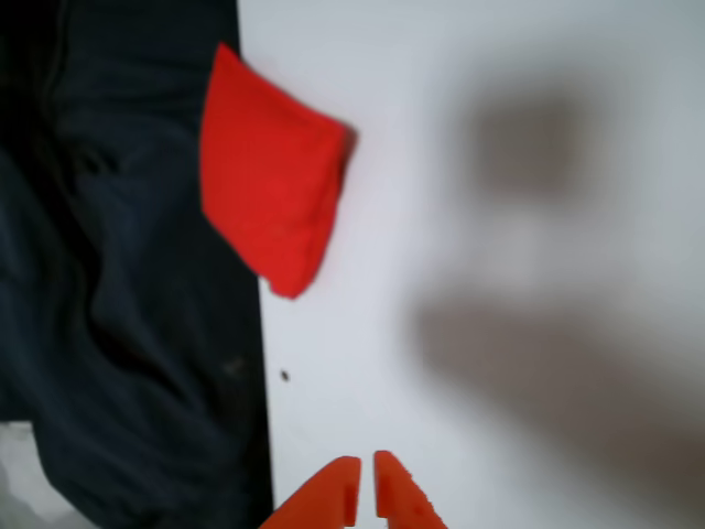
What's the camera's distance to the point at column 326, row 325? A rough figure will do. Say it as you would aloud. -> two hundred twenty-two millimetres
Find the distance between the point at column 335, row 357 and the camera. A rough figure will do. Say it as you would aloud. -> two hundred twenty-five millimetres
I need to know which is nearer the camera, the point at column 336, row 257 or the point at column 505, row 304. -> the point at column 505, row 304
Is the point at column 458, row 305 out past 400 millimetres from the camera? -> no
Could you tell me how far apart the point at column 336, row 257 and the point at column 458, row 305 really are? A rough figure will do. Say it as you would aloud. -> sixty-nine millimetres
